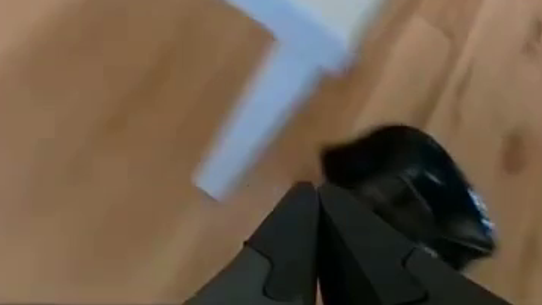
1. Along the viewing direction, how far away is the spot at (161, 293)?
It's roughly 23.3 cm from the lens.
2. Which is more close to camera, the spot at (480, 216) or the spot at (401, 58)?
That would be the spot at (480, 216).
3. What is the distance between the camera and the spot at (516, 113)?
Its depth is about 35.2 cm.
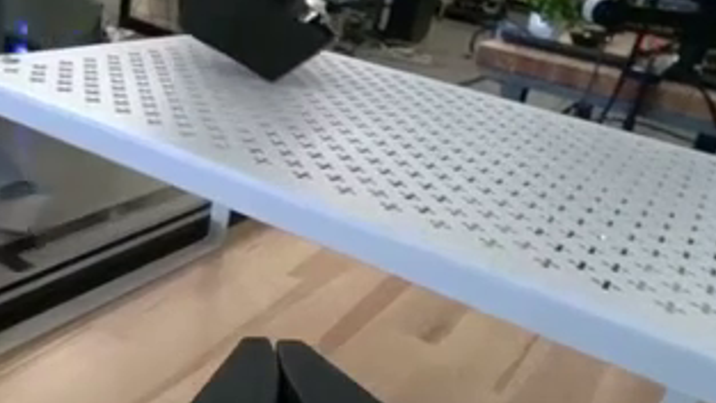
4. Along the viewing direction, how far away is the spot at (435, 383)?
It's roughly 42.9 cm from the lens.
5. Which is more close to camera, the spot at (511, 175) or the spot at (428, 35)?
That would be the spot at (511, 175).
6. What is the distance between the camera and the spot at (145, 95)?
Its depth is about 29.8 cm.
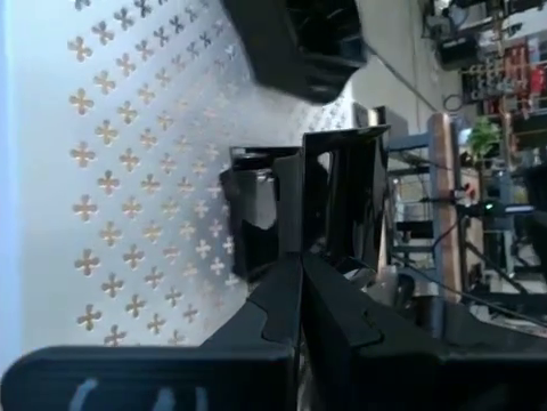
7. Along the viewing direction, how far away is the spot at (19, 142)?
It's roughly 9.6 cm from the lens.
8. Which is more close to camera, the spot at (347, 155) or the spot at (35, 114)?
That would be the spot at (35, 114).
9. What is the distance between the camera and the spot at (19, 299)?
Its depth is about 9.4 cm.
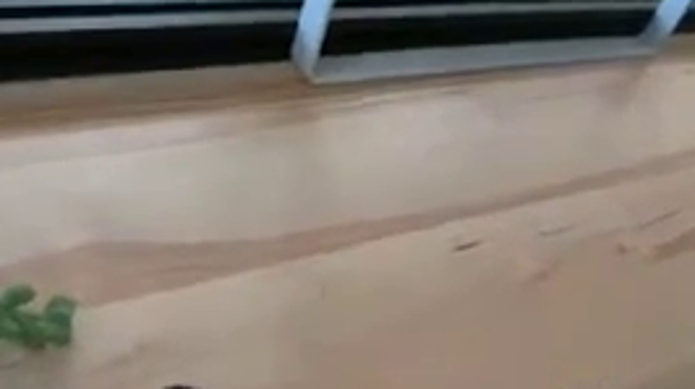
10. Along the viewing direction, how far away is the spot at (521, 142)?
It's roughly 36.9 cm from the lens.
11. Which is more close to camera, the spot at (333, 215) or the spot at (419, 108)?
That would be the spot at (333, 215).
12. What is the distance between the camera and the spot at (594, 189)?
Its depth is about 35.9 cm.
